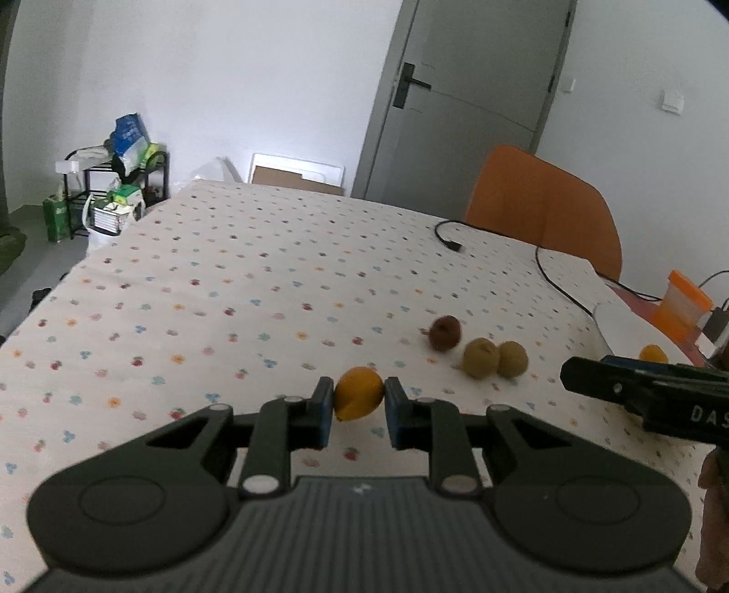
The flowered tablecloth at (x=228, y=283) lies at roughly two hundred forty-seven millimetres from the camera.
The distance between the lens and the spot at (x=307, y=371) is one hundred ninety-six millimetres.
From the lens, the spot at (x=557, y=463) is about sixty-one millimetres away.
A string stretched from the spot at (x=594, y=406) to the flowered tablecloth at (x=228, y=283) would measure three hundred ten millimetres.
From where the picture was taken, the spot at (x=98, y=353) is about one hundred fifty-seven millimetres away.
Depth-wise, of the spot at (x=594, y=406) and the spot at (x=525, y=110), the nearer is the spot at (x=594, y=406).
